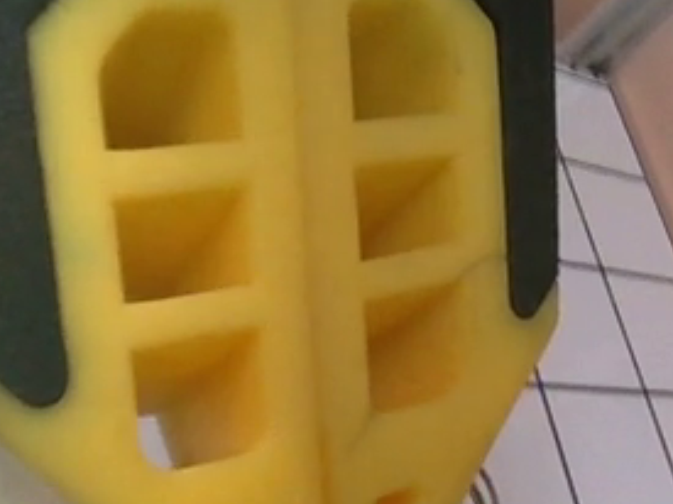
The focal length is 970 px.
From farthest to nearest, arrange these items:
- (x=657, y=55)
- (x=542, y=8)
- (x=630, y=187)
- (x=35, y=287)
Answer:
(x=657, y=55) → (x=630, y=187) → (x=542, y=8) → (x=35, y=287)

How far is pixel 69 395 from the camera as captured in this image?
6.9cm

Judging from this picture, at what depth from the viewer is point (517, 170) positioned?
8.8cm

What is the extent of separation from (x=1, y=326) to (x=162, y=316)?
1.1 cm

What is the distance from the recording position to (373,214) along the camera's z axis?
0.296ft

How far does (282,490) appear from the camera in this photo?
0.254 ft

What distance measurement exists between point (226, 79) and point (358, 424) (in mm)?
30

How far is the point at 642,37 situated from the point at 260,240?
2.901ft

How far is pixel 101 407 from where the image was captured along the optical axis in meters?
0.07

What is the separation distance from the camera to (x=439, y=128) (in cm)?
8.4

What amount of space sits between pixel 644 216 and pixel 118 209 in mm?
752

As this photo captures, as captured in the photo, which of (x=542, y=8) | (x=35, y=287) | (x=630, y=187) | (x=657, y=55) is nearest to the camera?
(x=35, y=287)

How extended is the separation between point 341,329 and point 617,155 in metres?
0.77

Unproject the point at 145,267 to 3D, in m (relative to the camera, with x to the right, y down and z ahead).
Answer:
(-0.016, 0.002, 0.084)

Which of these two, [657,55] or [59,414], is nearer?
[59,414]

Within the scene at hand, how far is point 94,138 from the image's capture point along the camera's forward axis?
71mm

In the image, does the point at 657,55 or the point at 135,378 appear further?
the point at 657,55

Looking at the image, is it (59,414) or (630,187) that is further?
(630,187)

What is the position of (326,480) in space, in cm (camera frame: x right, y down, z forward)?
(-0.1, 1.9, 8.0)

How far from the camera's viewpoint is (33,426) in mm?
68

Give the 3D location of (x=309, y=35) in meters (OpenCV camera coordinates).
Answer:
(-0.002, -0.017, 0.078)

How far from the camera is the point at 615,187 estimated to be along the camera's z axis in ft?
2.56
